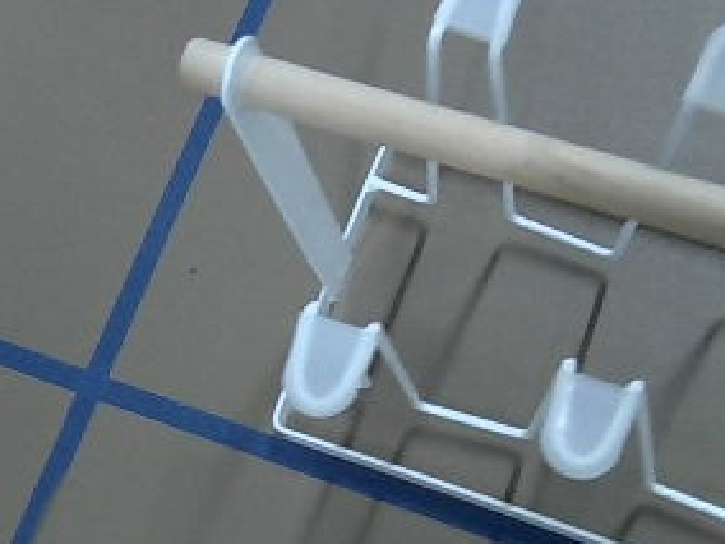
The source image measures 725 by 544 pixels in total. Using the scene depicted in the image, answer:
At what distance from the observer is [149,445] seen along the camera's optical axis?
0.45m

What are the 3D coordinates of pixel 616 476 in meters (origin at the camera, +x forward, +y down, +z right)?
(0.423, 0.074, 0.092)

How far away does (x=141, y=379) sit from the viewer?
1.514 feet

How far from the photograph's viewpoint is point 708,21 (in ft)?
1.56

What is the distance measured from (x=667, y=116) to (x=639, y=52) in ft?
0.10

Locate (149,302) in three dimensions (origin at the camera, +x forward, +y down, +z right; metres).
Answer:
(0.471, 0.012, -0.085)

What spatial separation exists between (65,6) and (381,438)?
0.780ft

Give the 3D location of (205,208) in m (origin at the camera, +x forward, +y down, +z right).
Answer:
(0.481, -0.026, -0.064)

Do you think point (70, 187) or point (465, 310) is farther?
point (70, 187)

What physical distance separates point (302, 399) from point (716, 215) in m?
0.11

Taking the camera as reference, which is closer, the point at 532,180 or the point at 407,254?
the point at 532,180

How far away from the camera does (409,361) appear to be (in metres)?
0.45

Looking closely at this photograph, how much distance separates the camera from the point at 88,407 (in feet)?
1.51

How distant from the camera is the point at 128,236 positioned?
0.48 meters

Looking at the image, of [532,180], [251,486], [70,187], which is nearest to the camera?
[532,180]

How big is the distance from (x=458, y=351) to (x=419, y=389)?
2.1cm

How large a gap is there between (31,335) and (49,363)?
14 millimetres

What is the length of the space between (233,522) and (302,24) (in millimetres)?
209

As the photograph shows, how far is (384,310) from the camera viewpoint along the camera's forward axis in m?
0.46

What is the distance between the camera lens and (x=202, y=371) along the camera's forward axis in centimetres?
45.9

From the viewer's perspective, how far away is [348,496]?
0.43 metres

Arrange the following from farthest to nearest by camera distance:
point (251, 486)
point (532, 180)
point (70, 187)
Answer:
point (70, 187)
point (251, 486)
point (532, 180)
